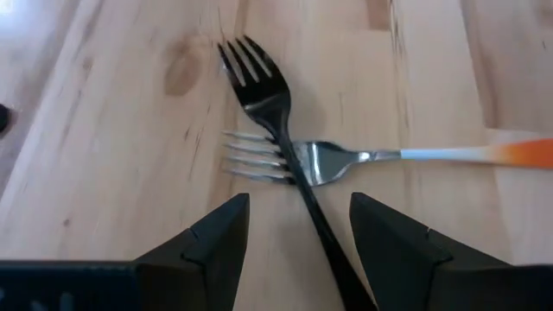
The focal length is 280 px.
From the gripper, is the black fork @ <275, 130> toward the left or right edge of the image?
Left.
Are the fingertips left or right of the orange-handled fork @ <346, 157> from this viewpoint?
Left.
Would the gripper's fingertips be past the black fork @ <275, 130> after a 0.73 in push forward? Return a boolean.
False
